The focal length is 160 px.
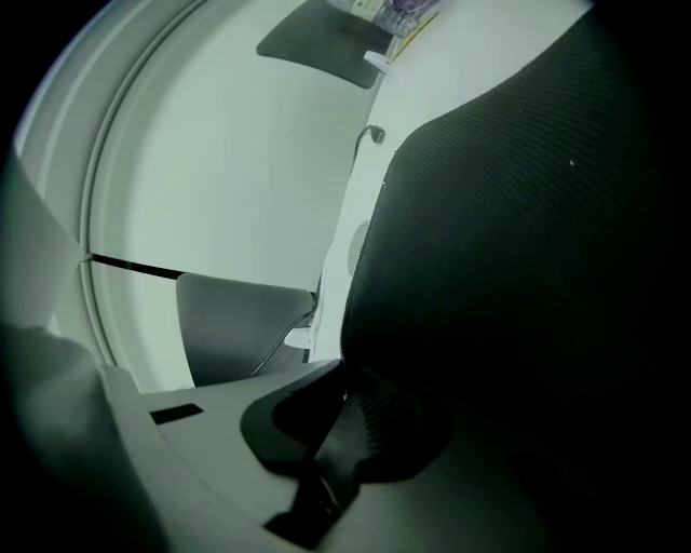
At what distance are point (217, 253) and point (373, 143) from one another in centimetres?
41.7

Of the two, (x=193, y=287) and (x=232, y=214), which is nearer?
(x=193, y=287)

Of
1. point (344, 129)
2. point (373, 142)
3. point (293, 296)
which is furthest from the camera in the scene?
point (344, 129)

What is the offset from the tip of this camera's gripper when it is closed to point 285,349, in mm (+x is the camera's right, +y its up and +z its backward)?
(-108, -80, -181)

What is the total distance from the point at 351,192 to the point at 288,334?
0.884 feet

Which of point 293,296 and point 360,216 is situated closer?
point 360,216

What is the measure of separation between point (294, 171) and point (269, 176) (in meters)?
0.063

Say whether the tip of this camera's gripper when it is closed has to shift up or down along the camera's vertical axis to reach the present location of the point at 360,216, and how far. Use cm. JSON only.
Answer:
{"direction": "up", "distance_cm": 13.5}

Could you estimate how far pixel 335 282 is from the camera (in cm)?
25.0

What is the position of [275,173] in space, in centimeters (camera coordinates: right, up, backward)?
(-17.3, 25.9, -34.6)

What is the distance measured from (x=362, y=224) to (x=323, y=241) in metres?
0.250

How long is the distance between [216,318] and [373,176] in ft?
1.051

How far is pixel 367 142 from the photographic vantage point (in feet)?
0.759

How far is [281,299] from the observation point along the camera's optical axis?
0.854ft

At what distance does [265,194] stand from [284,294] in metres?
0.267

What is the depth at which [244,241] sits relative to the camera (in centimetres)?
36.7

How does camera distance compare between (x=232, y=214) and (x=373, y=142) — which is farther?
(x=232, y=214)

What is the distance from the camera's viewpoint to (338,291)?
23.6cm

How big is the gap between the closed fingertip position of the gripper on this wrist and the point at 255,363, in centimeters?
26.1

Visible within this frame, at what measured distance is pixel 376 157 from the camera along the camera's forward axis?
193 mm

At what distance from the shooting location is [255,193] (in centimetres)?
34.4

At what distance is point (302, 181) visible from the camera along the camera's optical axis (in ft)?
1.229

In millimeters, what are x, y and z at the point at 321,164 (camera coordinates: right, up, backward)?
(-65, 297, -375)

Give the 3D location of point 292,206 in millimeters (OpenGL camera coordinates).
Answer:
(-136, 181, -384)

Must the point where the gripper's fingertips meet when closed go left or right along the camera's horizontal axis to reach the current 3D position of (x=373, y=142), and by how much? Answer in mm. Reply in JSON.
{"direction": "right", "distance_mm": 45}

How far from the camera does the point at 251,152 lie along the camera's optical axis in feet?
1.015

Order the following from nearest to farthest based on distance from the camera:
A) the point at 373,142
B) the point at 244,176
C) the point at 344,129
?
the point at 373,142, the point at 244,176, the point at 344,129
